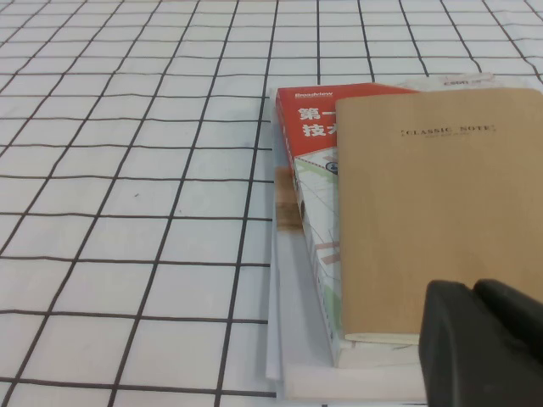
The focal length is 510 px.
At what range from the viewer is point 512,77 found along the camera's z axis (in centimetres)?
44.8

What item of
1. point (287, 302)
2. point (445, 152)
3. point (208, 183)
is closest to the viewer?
point (287, 302)

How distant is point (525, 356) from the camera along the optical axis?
71mm

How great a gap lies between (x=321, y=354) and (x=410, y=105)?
0.20 m

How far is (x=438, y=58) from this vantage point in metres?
0.48

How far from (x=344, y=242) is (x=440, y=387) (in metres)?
0.16

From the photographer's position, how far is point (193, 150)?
38.6cm

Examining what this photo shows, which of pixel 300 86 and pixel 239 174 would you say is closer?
pixel 239 174

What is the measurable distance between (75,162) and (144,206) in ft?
0.27

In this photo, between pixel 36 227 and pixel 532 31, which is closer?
pixel 36 227

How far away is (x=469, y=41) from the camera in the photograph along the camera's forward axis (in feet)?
1.69

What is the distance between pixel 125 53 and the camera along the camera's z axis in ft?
1.72

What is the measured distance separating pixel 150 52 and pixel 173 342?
0.35 m

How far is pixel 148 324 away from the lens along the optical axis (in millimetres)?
266

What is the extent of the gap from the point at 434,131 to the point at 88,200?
0.23 m

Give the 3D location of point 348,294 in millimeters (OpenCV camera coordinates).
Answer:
(37, 38, 231)

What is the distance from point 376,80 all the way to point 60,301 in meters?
0.32

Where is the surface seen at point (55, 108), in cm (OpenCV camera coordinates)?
(-18.1, -8.8, 44.3)

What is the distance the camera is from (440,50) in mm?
500

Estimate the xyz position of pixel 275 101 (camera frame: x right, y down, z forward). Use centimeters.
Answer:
(0.7, -9.2, 43.4)

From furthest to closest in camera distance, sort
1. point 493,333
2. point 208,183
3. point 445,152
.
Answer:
point 208,183, point 445,152, point 493,333

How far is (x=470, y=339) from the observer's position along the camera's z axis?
0.08 meters

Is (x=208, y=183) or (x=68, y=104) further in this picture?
(x=68, y=104)
